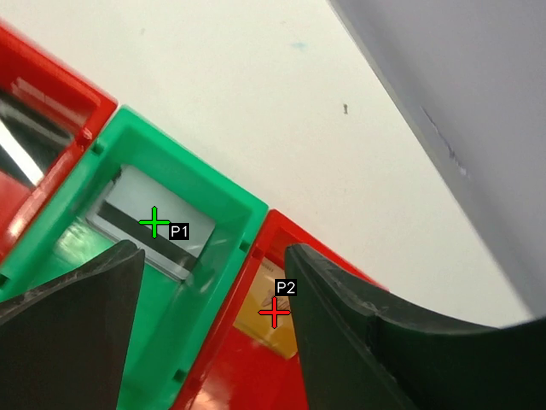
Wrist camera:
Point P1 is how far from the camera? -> 29.0 cm
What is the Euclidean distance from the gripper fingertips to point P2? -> 18.2 cm
